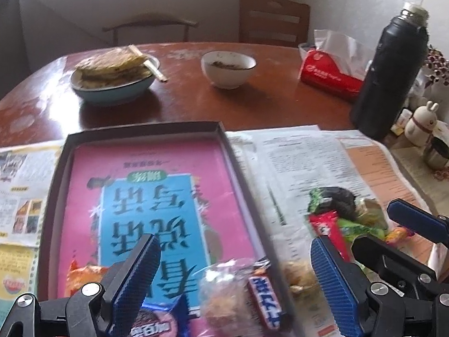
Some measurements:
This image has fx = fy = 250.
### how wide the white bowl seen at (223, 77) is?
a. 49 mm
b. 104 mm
b

